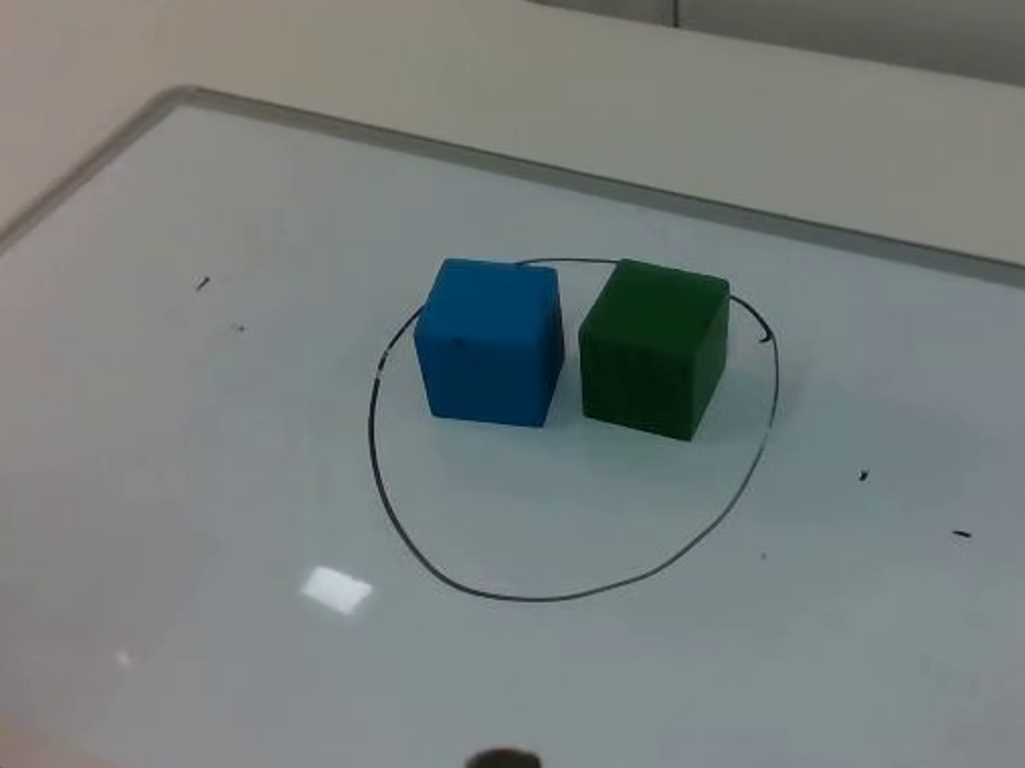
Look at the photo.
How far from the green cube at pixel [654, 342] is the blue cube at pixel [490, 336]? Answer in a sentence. Taking depth into account, the blue cube at pixel [490, 336] and the green cube at pixel [654, 342] are 0.065 meters apart.
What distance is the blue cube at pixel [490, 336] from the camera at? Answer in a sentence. The blue cube at pixel [490, 336] is at a depth of 0.490 meters.
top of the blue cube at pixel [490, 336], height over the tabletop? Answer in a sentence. Measured up from the tabletop, the highest point of the blue cube at pixel [490, 336] is at 0.056 meters.
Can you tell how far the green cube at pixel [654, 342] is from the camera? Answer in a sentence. The distance between the lens and the green cube at pixel [654, 342] is 0.482 meters.
